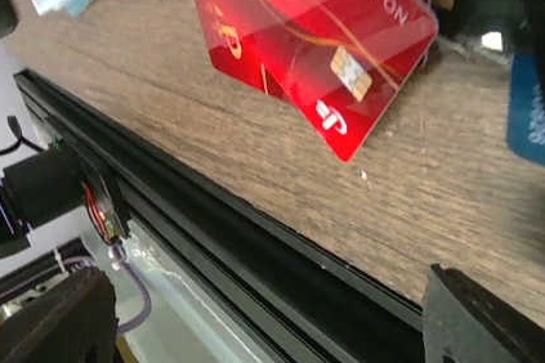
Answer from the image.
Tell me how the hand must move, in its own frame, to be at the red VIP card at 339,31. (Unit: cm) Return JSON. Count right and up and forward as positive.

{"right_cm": 1.4, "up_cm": 4.3, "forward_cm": 3.0}

